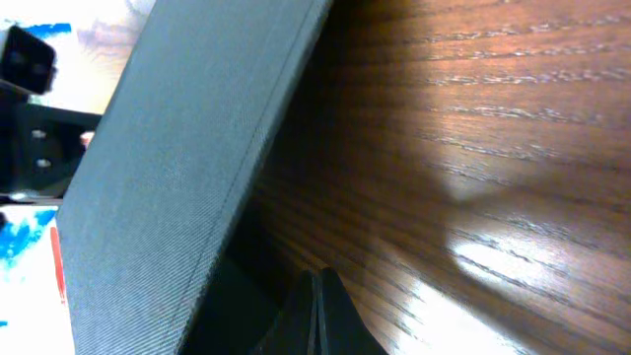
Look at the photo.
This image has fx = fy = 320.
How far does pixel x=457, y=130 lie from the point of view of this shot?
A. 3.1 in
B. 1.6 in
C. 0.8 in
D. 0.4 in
A

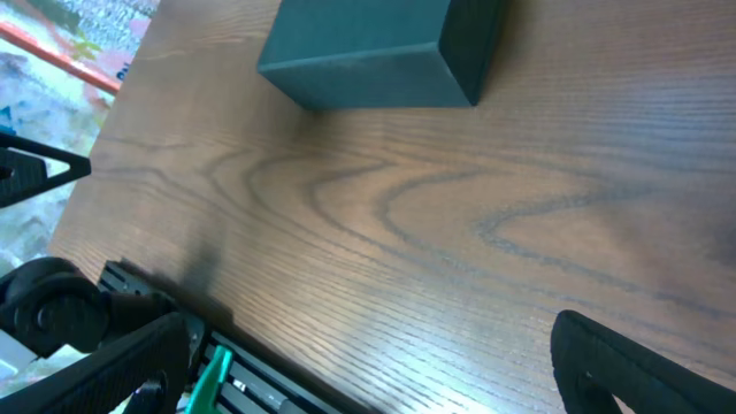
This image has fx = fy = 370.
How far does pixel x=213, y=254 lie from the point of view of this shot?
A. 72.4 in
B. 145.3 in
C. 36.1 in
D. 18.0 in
D

